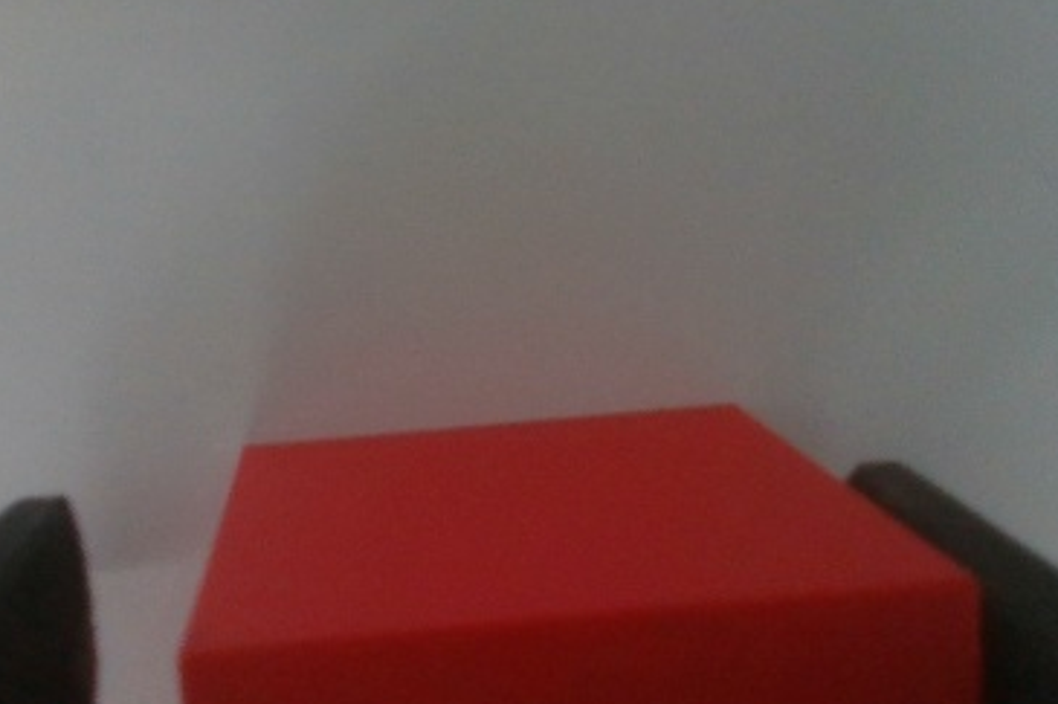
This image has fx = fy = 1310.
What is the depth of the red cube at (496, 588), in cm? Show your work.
Physical size ~ 5.6 cm
Edges: (204, 588), (975, 588)
Apparent size = 975 - 204 = 771 px
Distance from the camera = focal length * physical size / apparent size = 1310 * 5.6 / 771 = 9.5 cm
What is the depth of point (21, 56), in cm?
14.2
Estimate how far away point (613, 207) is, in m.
0.146
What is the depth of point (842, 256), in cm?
14.8
